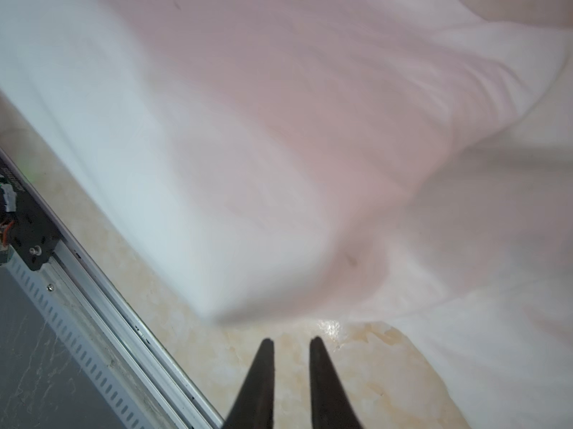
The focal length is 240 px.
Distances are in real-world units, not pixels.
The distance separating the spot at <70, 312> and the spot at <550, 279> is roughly 0.515 meters.
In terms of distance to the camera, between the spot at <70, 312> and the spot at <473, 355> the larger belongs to the spot at <70, 312>.
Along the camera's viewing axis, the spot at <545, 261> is 0.168 meters out.
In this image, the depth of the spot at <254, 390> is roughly 0.068 meters.
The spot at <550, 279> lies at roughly 0.169 meters from the camera.
